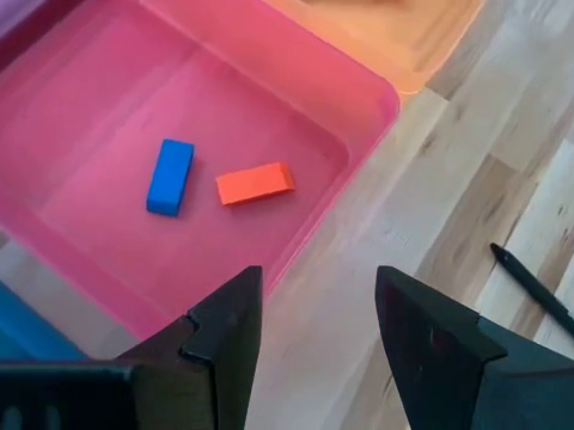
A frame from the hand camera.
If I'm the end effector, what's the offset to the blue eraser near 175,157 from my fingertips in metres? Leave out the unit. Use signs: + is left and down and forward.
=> (+0.087, -0.006, +0.158)
